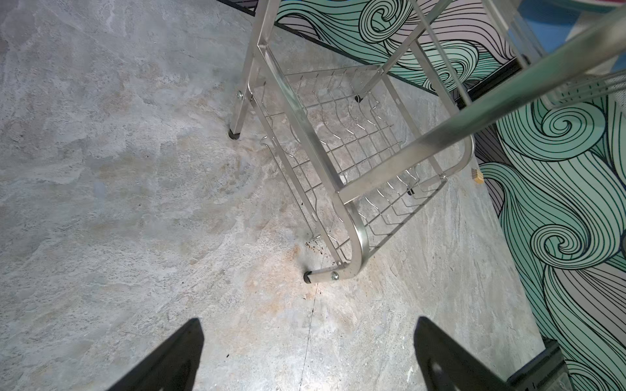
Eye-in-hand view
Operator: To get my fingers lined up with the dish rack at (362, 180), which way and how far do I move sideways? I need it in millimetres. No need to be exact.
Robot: right by 42
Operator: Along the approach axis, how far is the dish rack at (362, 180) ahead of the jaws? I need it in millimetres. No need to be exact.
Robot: 94
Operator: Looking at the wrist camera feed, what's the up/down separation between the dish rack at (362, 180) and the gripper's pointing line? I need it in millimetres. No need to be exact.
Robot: up by 26
